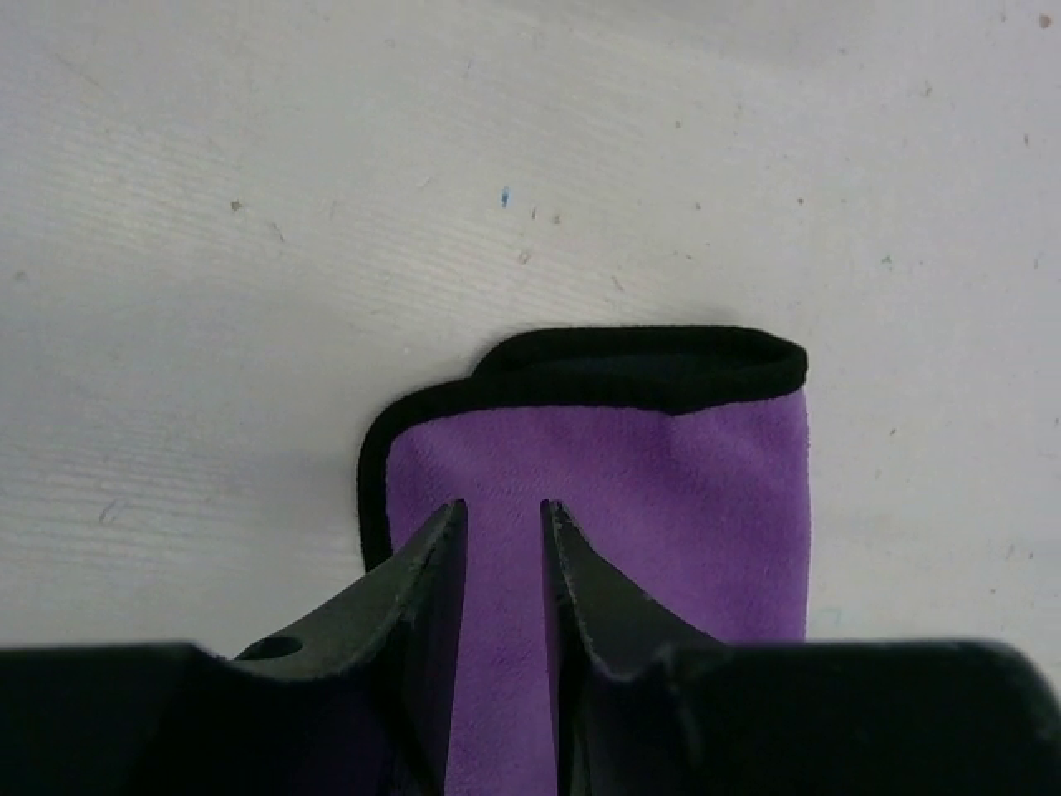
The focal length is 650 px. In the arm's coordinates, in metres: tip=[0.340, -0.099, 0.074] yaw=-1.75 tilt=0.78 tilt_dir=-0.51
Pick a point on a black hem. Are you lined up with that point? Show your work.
Black hem: pixel (506, 382)
Spot straight below the gripper: (454, 458)
Error right in the image ≈ 0.016 m
Error up in the image ≈ 0.024 m
Image right, in the arm's axes = (cos(yaw), sin(yaw)) = (cos(-1.75), sin(-1.75)) = (-0.178, -0.984)
Image up, in the arm's axes = (-sin(yaw), cos(yaw)) = (0.984, -0.178)
Move = error right × image right + error up × image up = 0.016 × (-0.178, -0.984) + 0.024 × (0.984, -0.178) = (0.021, -0.020) m
New position = tip + move = (0.340, -0.099) + (0.021, -0.020) = (0.361, -0.119) m
Length of the move = √(0.021² + (-0.020)²) = 0.029 m
Lined up (within 0.02 m)? 0.029 ≥ 0.02, so no
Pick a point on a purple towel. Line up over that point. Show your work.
Purple towel: pixel (665, 431)
Spot straight below the gripper: (454, 458)
Error right in the image ≈ 0.074 m
Error up in the image ≈ 0.006 m
Image right, in the arm's axes = (cos(yaw), sin(yaw)) = (cos(-1.75), sin(-1.75)) = (-0.178, -0.984)
Image up, in the arm's axes = (-sin(yaw), cos(yaw)) = (0.984, -0.178)
Move = error right × image right + error up × image up = 0.074 × (-0.178, -0.984) + 0.006 × (0.984, -0.178) = (-0.007, -0.074) m
New position = tip + move = (0.340, -0.099) + (-0.007, -0.074) = (0.333, -0.173) m
Length of the move = √((-0.007)² + (-0.074)²) = 0.074 m
Already lined up (within 0.02 m)? 0.074 ≥ 0.02, so no
